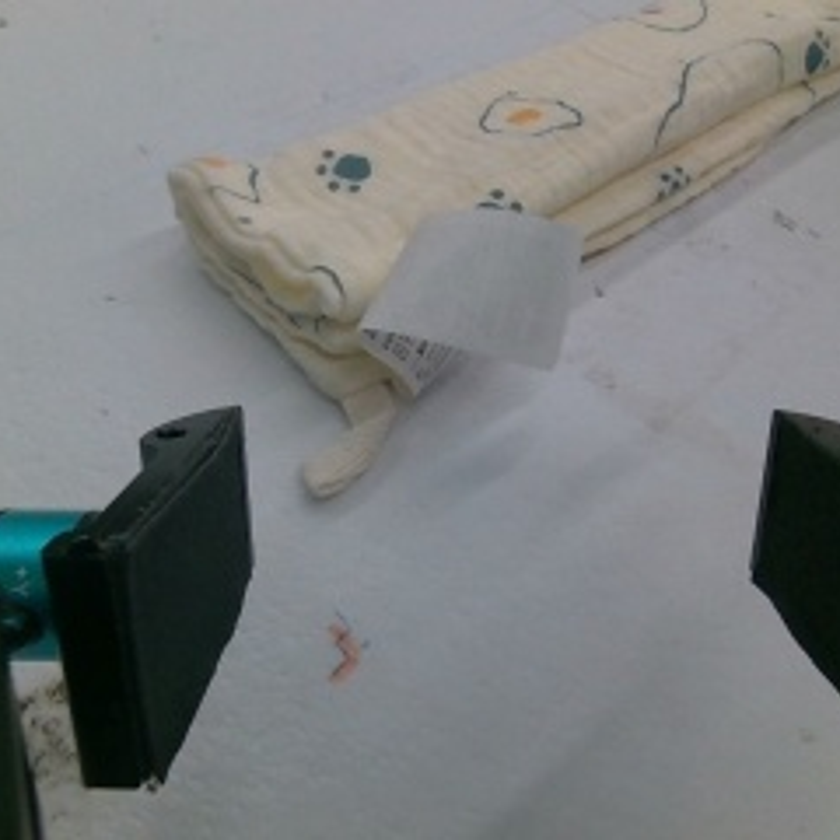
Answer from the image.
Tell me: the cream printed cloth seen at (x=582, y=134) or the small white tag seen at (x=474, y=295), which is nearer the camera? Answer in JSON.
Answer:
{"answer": "small white tag"}
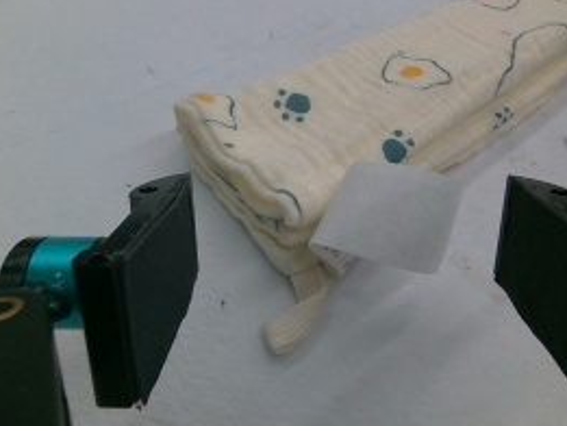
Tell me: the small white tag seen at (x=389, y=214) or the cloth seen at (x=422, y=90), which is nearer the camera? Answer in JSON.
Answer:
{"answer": "small white tag"}
